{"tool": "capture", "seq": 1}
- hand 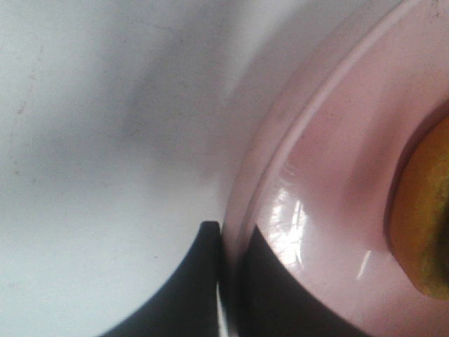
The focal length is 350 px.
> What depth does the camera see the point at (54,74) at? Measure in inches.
Somewhere near 4.5 inches.
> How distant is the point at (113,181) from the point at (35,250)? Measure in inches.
I get 1.5 inches.
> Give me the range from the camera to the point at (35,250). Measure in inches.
It's roughly 5.4 inches from the lens.
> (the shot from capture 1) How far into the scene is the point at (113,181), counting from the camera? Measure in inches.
5.5 inches or so.
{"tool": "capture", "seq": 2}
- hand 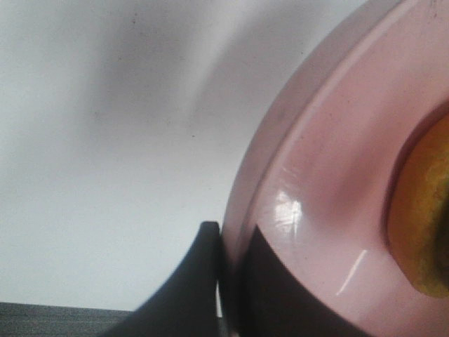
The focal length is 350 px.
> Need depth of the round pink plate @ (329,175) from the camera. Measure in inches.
I'd estimate 4.6 inches.
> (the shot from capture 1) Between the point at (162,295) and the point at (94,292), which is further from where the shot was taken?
It's the point at (94,292).
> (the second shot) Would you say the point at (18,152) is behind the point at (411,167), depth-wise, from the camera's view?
Yes.
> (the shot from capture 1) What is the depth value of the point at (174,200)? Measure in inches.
About 6.2 inches.
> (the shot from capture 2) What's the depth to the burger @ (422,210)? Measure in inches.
About 5.1 inches.
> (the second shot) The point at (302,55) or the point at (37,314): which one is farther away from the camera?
The point at (302,55) is further.
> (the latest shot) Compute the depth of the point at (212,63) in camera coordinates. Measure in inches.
Estimated at 8.0 inches.
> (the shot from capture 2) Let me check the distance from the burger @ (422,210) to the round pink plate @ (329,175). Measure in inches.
That's roughly 1.6 inches.
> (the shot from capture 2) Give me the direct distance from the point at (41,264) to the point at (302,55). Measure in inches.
Best guess: 8.0 inches.
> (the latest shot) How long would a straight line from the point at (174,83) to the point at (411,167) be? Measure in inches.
Looks like 4.9 inches.
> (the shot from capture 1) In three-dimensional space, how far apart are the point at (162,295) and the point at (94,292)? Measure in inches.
Roughly 3.9 inches.
